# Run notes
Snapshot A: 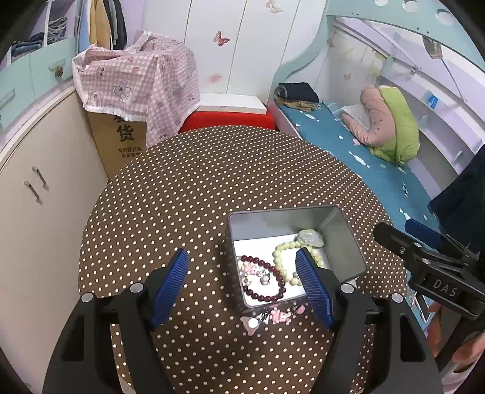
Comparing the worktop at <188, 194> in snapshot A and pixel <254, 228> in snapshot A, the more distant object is the worktop at <188, 194> in snapshot A.
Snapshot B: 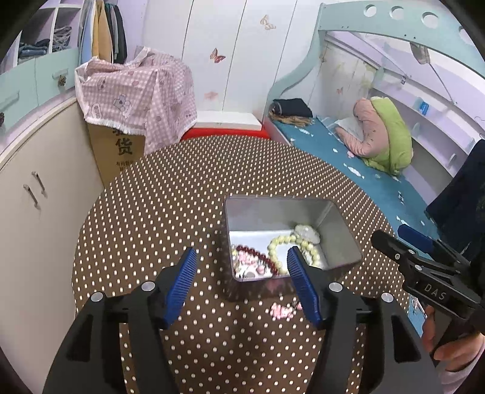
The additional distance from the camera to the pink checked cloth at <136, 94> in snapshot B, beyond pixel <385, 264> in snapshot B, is 39 centimeters.
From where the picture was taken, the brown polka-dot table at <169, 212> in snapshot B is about 26 centimeters away.
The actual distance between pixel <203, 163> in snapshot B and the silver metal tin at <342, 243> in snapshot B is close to 28 centimeters.
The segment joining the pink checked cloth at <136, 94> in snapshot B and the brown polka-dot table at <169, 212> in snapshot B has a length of 73 centimeters.
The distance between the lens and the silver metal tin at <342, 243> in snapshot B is 21 centimeters.
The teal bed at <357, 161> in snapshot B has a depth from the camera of 125 centimeters.
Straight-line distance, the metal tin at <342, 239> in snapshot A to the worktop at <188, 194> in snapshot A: 23 centimeters.
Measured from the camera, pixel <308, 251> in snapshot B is 25 centimeters away.
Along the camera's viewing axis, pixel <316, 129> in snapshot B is 151 centimeters out.
